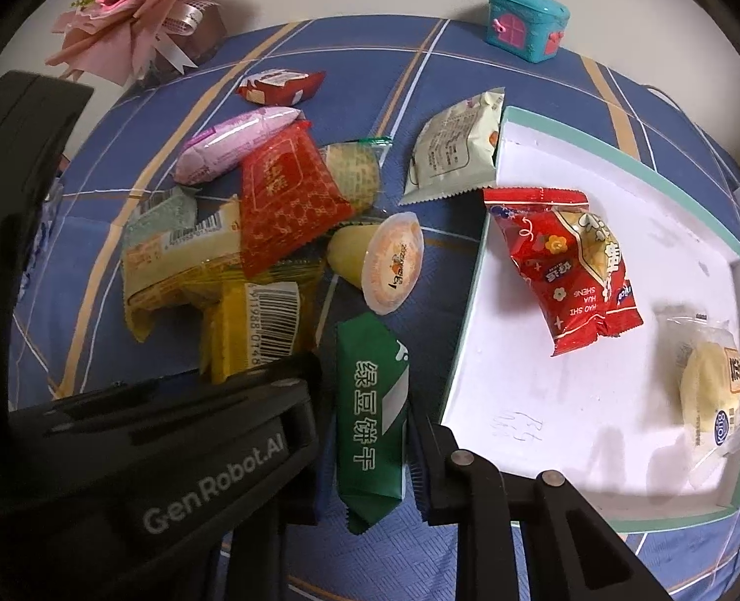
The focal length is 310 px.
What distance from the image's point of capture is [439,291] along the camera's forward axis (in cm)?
15.7

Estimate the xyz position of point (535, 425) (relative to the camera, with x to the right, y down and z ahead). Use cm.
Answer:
(8.3, 6.1, 12.7)

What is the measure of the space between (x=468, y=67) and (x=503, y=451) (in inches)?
12.58

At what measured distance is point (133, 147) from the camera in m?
0.263

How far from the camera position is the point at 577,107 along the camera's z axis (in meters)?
0.196

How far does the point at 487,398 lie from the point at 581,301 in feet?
0.211

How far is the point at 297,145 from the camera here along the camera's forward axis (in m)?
0.168

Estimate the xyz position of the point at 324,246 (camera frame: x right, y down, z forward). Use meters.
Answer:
(-0.025, -0.031, 0.168)

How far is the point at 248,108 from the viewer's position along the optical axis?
0.775 ft

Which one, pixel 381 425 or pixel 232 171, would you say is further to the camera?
pixel 232 171

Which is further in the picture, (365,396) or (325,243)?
(325,243)

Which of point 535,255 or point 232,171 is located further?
point 232,171

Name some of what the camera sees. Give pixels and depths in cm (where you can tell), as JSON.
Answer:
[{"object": "pink bouquet", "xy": [130, 16]}, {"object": "teal toy house", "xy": [526, 16]}, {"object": "grey-white packet", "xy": [456, 145], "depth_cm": 14.1}, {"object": "small red-brown packet", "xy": [279, 85], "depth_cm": 19.5}, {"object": "jelly cup", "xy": [393, 264], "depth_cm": 13.8}, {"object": "pale bun packet", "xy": [709, 382]}]

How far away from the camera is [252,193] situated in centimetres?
16.4

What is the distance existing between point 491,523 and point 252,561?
5.1 centimetres

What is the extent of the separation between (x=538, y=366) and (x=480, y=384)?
0.033 meters

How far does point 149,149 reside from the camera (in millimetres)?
249

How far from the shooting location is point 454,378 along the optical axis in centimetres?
11.3
